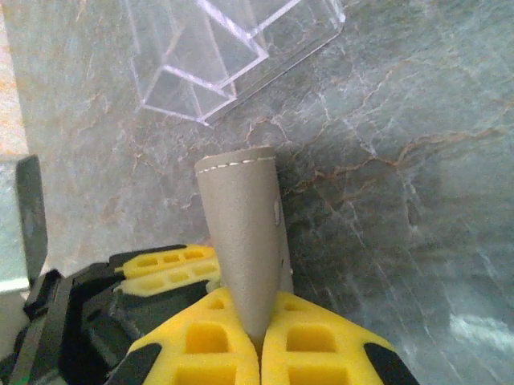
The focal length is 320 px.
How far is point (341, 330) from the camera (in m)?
0.068
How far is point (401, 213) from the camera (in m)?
0.110
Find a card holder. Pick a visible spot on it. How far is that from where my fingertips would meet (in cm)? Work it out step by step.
Where the fingertips would meet: at (261, 307), depth ≈ 9.3 cm
Card holder: at (241, 233), depth ≈ 6.8 cm
Ahead = object depth − fingertip depth = 6.8 − 9.3 = -2.5 cm
Right of the fingertips ≈ -0.4 cm
Down from the fingertips ≈ -2.6 cm
Total distance = √(ahead² + right² + down²) = √((-2.5)² + (-0.4)² + (-2.6)²) = 3.6 cm
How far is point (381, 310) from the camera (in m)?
0.121
